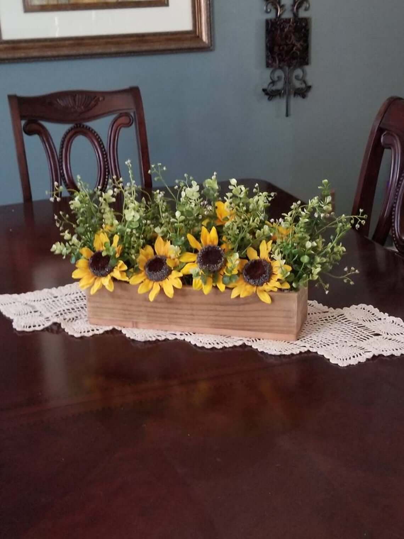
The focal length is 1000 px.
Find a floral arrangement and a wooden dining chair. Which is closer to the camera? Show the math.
Floral arrangement: at (199, 239), depth ≈ 191.8 cm
Wooden dining chair: at (78, 116), depth ≈ 315.5 cm
Compare the depths: 191.8 < 315.5
Answer: floral arrangement
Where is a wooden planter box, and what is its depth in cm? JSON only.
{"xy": [200, 311], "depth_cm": 190.9}
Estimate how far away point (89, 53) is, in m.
3.848
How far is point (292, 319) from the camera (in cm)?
186.4
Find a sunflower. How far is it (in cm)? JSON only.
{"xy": [206, 261], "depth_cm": 184.9}
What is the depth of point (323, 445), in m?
1.594
